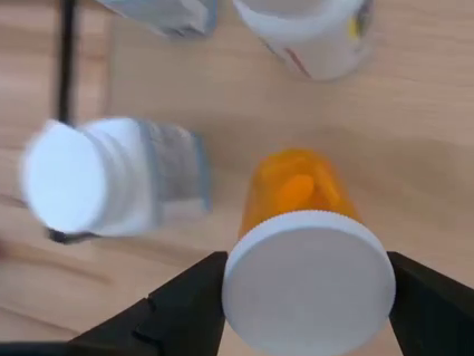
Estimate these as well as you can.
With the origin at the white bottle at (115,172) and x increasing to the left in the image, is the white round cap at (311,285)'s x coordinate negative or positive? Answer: negative
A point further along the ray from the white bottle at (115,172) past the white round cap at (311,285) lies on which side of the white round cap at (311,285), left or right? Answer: right
